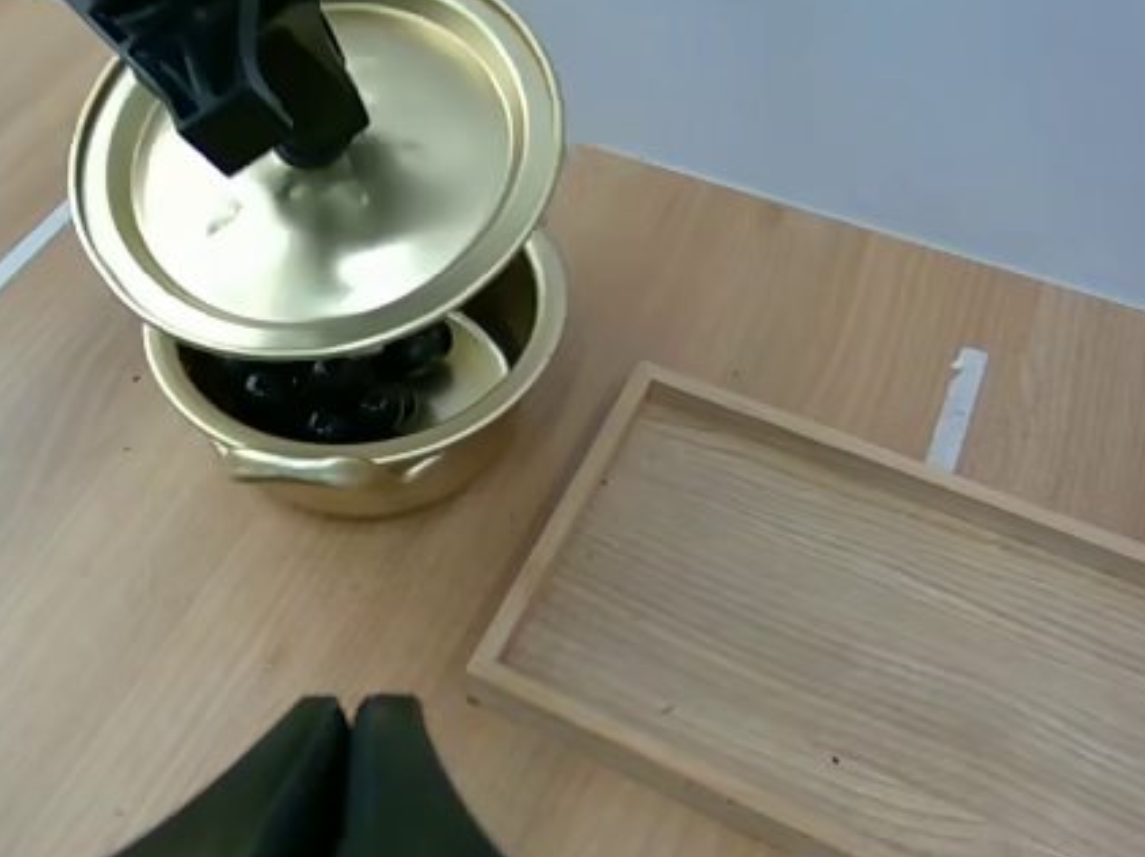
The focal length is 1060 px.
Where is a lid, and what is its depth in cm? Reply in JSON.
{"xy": [278, 258], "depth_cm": 35.3}
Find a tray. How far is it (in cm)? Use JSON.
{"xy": [1013, 717], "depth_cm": 37.1}
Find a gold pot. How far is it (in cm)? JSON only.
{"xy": [511, 324], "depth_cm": 43.8}
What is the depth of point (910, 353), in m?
0.478
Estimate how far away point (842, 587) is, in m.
0.403
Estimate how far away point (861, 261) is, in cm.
51.4
